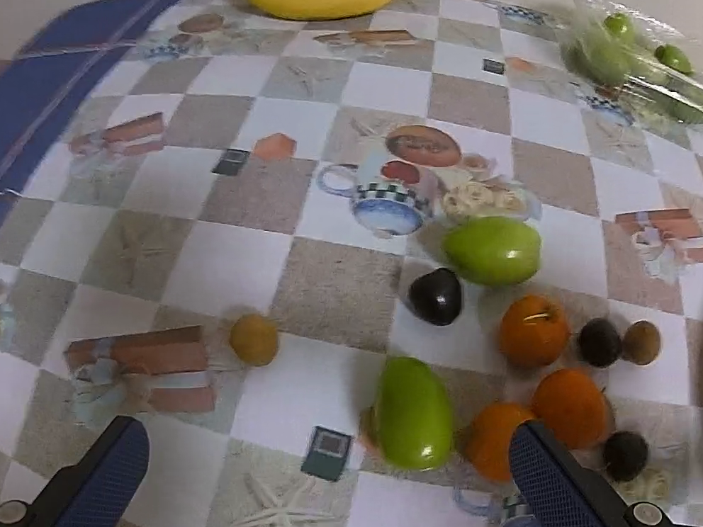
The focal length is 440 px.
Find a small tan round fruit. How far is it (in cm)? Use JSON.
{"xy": [252, 335], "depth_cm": 20.6}
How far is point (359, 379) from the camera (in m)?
0.214
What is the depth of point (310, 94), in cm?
31.4
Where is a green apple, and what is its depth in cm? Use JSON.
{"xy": [488, 251], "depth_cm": 21.0}
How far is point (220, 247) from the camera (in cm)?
25.5
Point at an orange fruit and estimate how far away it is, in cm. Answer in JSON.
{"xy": [531, 331], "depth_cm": 19.0}
